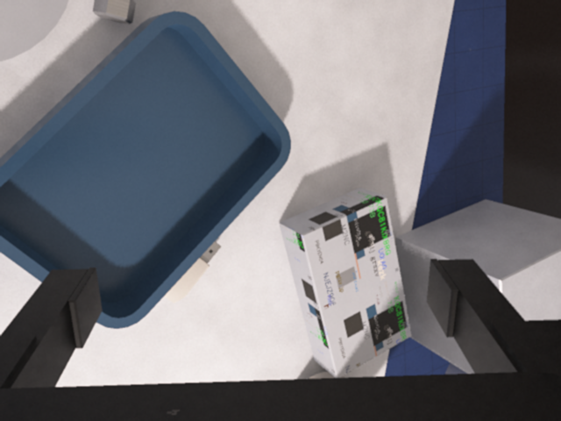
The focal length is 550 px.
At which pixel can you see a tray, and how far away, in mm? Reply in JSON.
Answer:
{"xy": [140, 167], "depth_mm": 277}

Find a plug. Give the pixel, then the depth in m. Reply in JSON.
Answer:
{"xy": [192, 275], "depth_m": 0.297}

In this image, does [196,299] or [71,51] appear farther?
[196,299]

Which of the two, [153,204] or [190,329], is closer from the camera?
[153,204]

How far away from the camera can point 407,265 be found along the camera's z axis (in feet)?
1.204

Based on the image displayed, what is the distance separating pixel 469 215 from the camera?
1.247 ft

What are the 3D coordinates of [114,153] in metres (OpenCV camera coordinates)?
(-0.081, -0.028, 0.270)

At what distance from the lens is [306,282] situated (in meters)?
0.321

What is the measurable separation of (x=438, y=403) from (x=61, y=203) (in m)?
0.225

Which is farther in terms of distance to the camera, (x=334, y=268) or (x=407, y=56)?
(x=407, y=56)

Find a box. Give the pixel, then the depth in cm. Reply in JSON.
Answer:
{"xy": [347, 279], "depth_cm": 32.3}

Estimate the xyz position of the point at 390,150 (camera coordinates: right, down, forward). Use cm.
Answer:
(7.0, -3.8, 35.2)

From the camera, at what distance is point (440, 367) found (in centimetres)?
42.2

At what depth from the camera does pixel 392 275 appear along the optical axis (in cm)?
33.8

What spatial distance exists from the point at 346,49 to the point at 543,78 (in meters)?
0.418

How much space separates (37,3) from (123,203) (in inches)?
3.84

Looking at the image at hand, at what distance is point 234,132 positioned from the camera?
0.296 m

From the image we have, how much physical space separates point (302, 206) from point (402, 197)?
0.249 ft

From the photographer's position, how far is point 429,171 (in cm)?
37.2

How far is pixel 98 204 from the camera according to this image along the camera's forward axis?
27.1 cm
